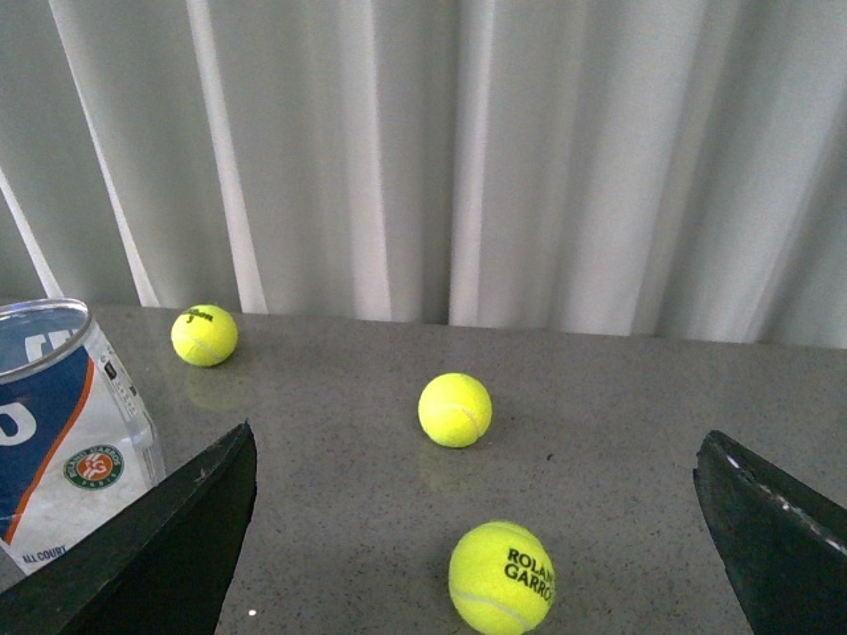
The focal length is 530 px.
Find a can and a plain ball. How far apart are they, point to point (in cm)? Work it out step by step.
Can: pixel (58, 437), depth ≈ 23.6 cm
Plain ball: pixel (454, 409), depth ≈ 46.6 cm
Offset in the image plane ≈ 19.3 cm
Depth offset = 46.6 - 23.6 = 23.0 cm
Distance = √(offset in the image plane² + depth offset²) = √(19.3² + 23.0²) = 30.0 cm
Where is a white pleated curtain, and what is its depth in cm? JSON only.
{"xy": [530, 159], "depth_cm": 58.7}
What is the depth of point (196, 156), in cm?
63.5
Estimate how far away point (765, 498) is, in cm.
8.1
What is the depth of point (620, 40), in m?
0.515
